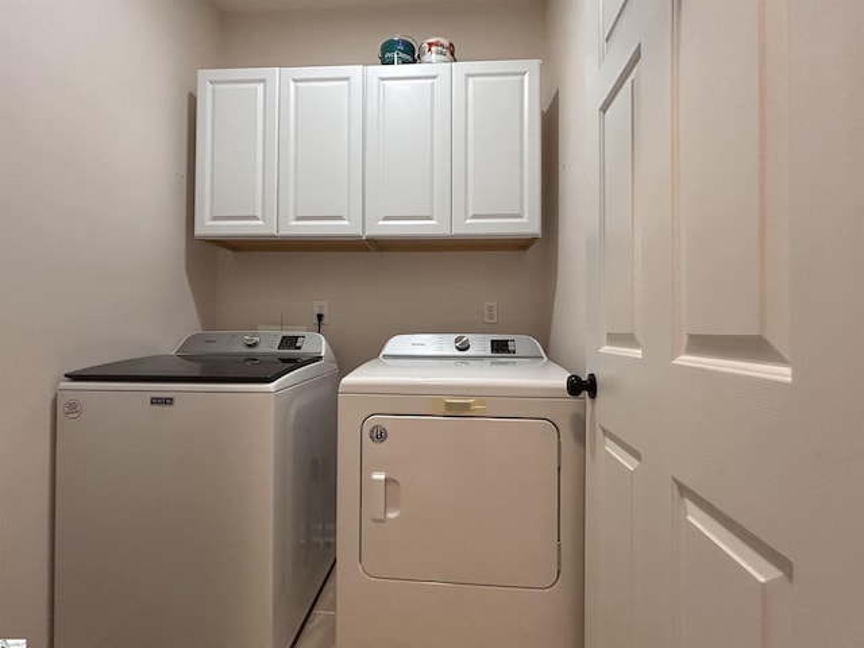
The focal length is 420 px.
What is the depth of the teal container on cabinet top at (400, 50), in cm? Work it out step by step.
Endpoints: (379, 50), (416, 50)
Physical span ≈ 16.8 cm
Apparent span = 416 - 379 = 37 px
Distance = focal length · physical span / apparent span = 420 · 16.8 / 37 = 190.7 cm
